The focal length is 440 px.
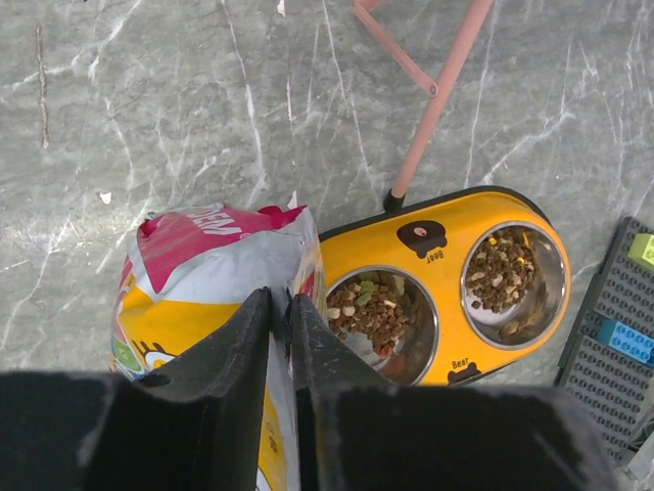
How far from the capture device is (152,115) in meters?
0.402

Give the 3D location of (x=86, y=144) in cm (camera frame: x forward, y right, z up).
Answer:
(38.4, -21.8, 9.1)

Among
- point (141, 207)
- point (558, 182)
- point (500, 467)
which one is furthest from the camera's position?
point (558, 182)

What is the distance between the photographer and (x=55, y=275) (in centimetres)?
38.0

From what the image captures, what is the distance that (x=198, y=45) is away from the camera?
0.412m

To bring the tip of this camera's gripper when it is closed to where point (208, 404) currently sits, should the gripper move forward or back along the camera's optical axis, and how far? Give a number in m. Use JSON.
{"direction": "back", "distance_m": 0.089}

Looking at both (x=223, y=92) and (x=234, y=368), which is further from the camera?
(x=223, y=92)

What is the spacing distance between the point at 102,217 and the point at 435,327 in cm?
34.1

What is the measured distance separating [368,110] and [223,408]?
44.2 centimetres

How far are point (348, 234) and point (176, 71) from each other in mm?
230

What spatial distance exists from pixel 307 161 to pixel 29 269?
0.911ft

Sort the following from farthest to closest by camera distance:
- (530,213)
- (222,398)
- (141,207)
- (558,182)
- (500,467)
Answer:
1. (558,182)
2. (530,213)
3. (141,207)
4. (222,398)
5. (500,467)

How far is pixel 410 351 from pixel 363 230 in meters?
0.138

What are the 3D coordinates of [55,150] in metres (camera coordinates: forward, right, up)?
(0.376, -0.242, 0.084)

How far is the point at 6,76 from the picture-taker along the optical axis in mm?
361

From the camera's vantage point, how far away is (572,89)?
0.558 m

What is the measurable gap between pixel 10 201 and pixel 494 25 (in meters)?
0.536

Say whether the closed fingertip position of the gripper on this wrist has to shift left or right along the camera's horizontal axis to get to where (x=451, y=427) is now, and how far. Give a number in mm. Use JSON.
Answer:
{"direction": "right", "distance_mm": 25}

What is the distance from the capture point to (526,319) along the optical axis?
1.686 feet

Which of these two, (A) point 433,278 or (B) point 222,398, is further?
(A) point 433,278

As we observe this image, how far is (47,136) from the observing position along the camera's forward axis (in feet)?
1.226

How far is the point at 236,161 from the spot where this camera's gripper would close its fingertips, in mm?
307

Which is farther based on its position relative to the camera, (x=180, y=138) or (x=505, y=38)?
(x=505, y=38)

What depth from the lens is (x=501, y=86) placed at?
1.718ft

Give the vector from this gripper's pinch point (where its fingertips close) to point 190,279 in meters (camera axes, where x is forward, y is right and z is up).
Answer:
(0.045, -0.045, 0.003)

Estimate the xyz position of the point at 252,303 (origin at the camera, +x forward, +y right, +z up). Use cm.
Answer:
(12.9, -2.2, -1.7)

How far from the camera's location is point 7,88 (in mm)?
362
